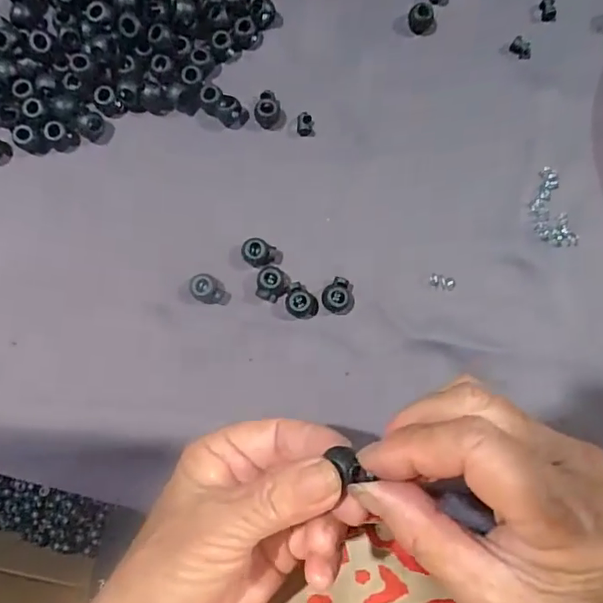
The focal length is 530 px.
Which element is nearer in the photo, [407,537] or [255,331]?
[407,537]

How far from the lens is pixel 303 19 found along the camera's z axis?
1.081 ft

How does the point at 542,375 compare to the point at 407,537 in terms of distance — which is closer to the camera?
the point at 407,537

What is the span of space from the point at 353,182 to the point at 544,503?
8.41 inches

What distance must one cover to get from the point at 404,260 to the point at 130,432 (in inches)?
7.37

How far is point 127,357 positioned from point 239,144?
14.3 centimetres

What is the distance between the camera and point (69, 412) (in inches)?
11.95

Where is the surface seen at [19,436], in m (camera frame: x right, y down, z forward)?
(-0.160, 0.076, 0.301)

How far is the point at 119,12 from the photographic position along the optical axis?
30.8 cm

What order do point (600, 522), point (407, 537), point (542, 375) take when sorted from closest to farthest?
point (600, 522)
point (407, 537)
point (542, 375)

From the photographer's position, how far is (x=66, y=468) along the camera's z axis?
303mm

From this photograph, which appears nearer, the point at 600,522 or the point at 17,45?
the point at 600,522

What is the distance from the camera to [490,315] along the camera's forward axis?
1.020 feet

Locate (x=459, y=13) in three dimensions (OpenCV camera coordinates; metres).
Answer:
(0.099, -0.180, 0.333)

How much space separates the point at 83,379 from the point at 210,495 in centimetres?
12.7

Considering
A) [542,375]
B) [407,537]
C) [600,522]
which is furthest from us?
[542,375]

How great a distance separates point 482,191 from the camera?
0.316 meters

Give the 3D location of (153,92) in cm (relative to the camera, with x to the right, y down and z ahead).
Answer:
(-8.7, -12.2, 31.1)

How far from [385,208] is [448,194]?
1.46 inches

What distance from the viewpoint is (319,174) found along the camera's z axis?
12.76 inches

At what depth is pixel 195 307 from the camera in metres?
0.307

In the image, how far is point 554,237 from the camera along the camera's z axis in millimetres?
317

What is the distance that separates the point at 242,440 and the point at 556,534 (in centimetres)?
12.9
